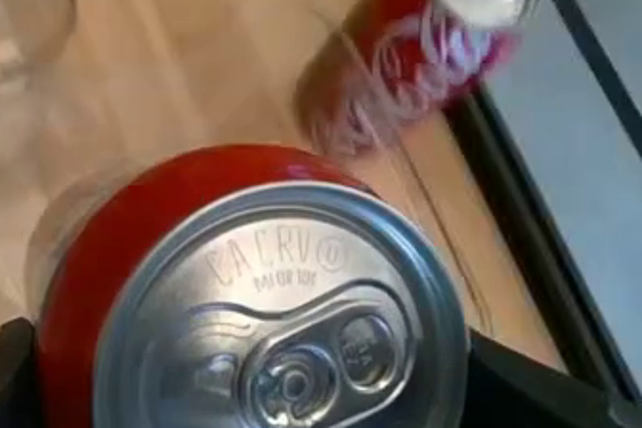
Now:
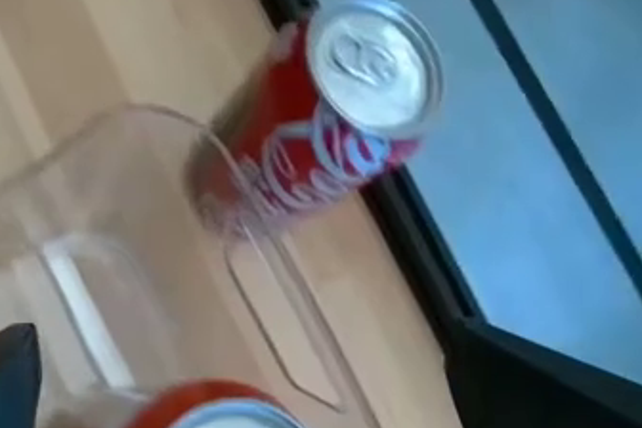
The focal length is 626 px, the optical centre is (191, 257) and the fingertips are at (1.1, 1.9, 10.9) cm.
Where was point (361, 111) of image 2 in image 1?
[466, 7]
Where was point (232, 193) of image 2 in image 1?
[337, 106]
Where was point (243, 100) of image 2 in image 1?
[355, 18]
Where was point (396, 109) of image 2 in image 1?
[497, 9]
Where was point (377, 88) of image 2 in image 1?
out of view
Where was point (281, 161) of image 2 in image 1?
[390, 60]
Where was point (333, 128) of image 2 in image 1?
[440, 24]
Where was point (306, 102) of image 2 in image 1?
[417, 1]
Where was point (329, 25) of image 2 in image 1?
out of view
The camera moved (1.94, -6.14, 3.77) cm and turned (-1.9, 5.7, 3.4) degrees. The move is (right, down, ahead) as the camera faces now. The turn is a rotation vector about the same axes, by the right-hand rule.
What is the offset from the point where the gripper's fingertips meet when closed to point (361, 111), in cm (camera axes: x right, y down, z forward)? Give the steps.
Match in image 1: (466, 7)
Lens distortion: small
Corrected for the turn = (466, 7) rotated by (1.9, -5.7, -3.4) degrees = (383, -22)
Disparity in y = -22 − 111 = -133 px
Pixels from centre = -22 − 257 = -279 px
Depth = (focal length × move down − pixels from centre × move ahead) ÷ disparity = (626 × (-6.14) − (-279) × 3.77) ÷ (-133) = (-3843.64 − (-1051.83)) ÷ (-133) = -2791.81 ÷ (-133) = 21.0 cm
Right of the camera = (x − centre x) × depth ÷ focal length = (361 − 191) × 21.0 ÷ 626 = 5.7 cm
Down from the camera = (y − centre y) × depth ÷ focal length = (111 − 257) × 21.0 ÷ 626 = -4.9 cm
From the fingertips = (right, down, depth) − fingertips = (5.7, -4.9, 21.0) − (1.1, 1.9, 10.9) = (4.6, -6.8, 10.1) cm
Is that point where the fingertips would close? no
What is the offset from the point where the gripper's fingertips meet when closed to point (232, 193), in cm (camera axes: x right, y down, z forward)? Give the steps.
Match in image 1: (337, 106)
Lens distortion: small
Corrected for the turn = (337, 106) rotated by (1.9, -5.7, -3.4) degrees = (264, 80)
Disparity in y = 80 − 193 = -113 px
Pixels from centre = 80 − 257 = -177 px
Depth = (focal length × move down − pixels from centre × move ahead) ÷ disparity = (626 × (-6.14) − (-177) × 3.77) ÷ (-113) = (-3843.64 − (-667.29)) ÷ (-113) = -3176.35 ÷ (-113) = 28.1 cm
Right of the camera = (x − centre x) × depth ÷ focal length = (232 − 191) × 28.1 ÷ 626 = 1.8 cm
Down from the camera = (y − centre y) × depth ÷ focal length = (193 − 257) × 28.1 ÷ 626 = -2.9 cm
From the fingertips = (right, down, depth) − fingertips = (1.8, -2.9, 28.1) − (1.1, 1.9, 10.9) = (0.7, -4.8, 17.2) cm
Is that point where the fingertips would close? no
